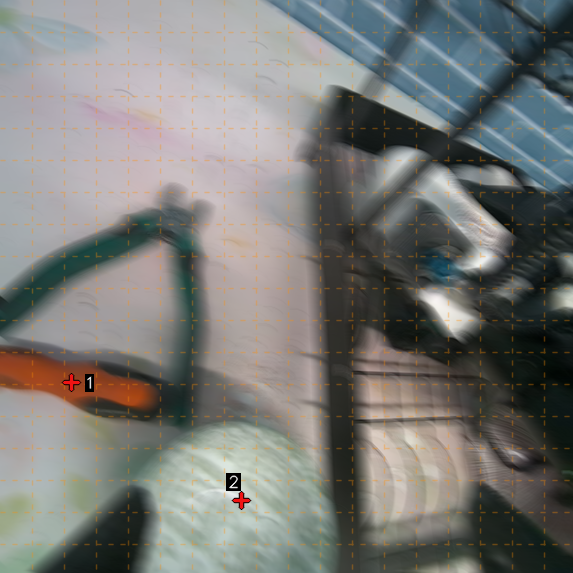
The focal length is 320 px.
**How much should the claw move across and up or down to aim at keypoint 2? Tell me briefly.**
Go 43 mm left and 123 mm down.

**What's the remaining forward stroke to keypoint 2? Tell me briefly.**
86 mm forward.

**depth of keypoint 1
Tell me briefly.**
Close to 189 mm.

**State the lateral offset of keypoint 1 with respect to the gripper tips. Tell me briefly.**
It comes to 135 mm left.

